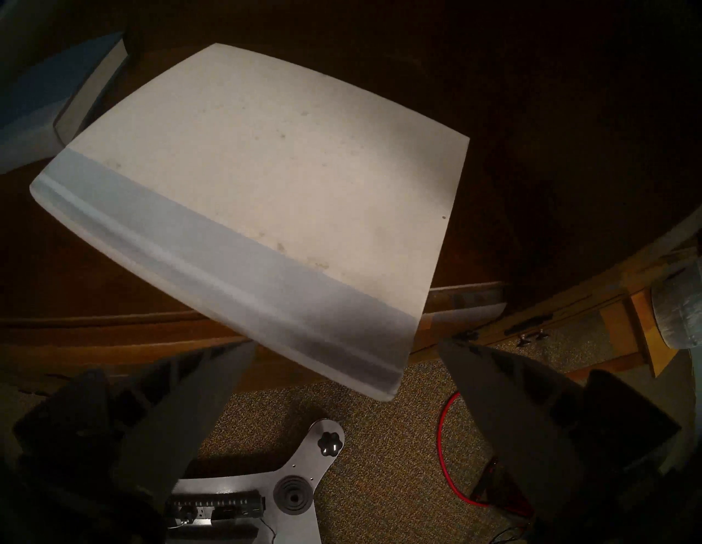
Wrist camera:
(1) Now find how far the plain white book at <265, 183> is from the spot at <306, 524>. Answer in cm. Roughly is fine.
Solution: 82
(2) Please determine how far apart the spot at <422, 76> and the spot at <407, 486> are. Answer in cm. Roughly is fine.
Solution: 99
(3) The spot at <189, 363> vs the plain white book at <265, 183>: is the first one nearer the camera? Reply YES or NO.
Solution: YES.
